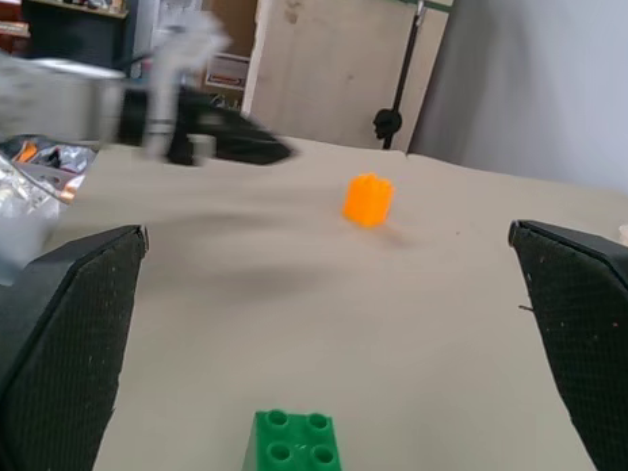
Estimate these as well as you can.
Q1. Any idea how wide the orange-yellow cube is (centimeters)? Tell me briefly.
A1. From the image, the width of the orange-yellow cube is estimated at 4.2 cm.

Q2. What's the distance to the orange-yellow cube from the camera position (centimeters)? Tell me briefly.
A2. The orange-yellow cube appears at a camera distance of 50.0 cm.

